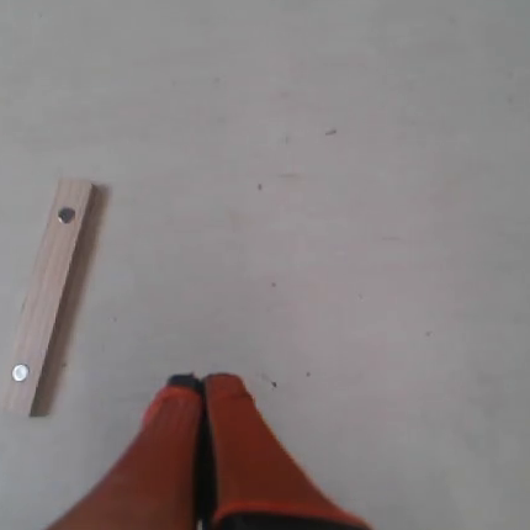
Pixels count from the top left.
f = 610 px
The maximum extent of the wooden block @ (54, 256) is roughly 10.9 centimetres.
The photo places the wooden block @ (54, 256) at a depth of 28.1 centimetres.
